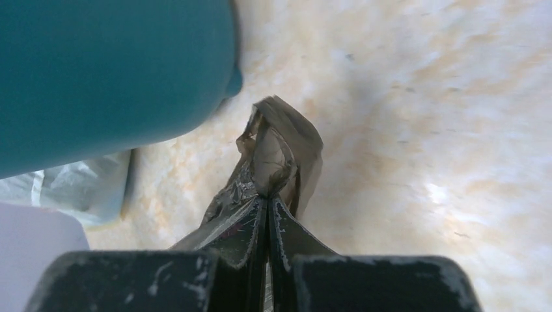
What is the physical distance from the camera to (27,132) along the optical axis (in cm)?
16.3

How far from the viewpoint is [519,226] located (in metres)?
0.192

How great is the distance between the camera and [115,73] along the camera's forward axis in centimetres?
18.6

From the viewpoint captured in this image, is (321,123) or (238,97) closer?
(321,123)

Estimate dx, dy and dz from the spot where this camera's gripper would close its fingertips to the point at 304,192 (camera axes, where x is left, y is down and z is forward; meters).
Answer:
(-0.020, -0.001, 0.011)

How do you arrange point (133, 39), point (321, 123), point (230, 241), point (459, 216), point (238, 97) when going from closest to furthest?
1. point (230, 241)
2. point (133, 39)
3. point (459, 216)
4. point (321, 123)
5. point (238, 97)

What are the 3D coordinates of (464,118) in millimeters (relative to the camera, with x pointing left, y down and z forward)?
(-134, -28, 198)

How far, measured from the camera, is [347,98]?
24.4 cm

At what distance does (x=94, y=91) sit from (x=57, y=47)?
34 mm

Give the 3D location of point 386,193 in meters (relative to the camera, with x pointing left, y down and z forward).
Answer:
(-0.094, 0.030, 0.240)

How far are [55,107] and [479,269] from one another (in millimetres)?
311

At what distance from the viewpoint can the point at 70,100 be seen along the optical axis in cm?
17.1

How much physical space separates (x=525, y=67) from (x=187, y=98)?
0.803ft

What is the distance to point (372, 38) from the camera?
0.223 m

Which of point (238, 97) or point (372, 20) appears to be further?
point (238, 97)

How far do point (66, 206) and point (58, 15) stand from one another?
1.116ft

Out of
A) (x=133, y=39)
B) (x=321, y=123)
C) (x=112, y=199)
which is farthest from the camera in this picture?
(x=112, y=199)

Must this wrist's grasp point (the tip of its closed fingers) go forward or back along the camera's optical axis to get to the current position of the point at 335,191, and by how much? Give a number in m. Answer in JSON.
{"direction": "forward", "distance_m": 0.119}

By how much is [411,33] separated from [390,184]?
0.119 m

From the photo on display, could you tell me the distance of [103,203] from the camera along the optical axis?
1.428 ft

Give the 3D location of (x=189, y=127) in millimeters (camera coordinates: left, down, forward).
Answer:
(86, -30, 277)

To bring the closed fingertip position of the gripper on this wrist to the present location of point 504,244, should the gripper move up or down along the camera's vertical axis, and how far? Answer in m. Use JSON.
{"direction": "down", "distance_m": 0.042}

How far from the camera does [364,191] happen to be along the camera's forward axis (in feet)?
0.824

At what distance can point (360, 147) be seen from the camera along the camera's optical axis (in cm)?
24.6

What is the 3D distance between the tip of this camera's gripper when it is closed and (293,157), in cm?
2.4

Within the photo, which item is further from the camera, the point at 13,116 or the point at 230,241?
the point at 13,116

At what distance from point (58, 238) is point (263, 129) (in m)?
0.772
